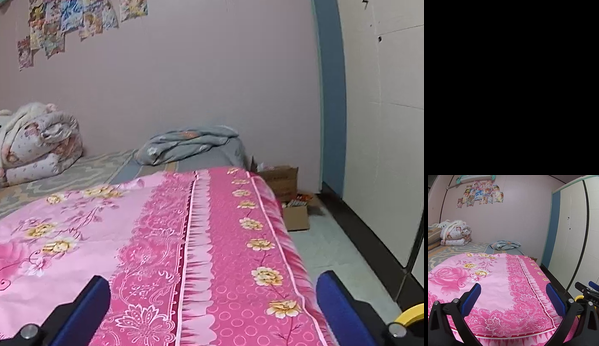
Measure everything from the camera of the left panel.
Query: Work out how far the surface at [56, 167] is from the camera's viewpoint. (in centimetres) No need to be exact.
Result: 143
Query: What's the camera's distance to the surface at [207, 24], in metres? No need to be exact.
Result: 1.58
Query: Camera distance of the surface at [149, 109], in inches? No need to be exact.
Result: 70
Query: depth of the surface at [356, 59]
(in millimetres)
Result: 1100
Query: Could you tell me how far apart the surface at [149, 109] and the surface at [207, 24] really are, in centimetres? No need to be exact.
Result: 73
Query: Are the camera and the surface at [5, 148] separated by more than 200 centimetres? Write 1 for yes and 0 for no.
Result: 0
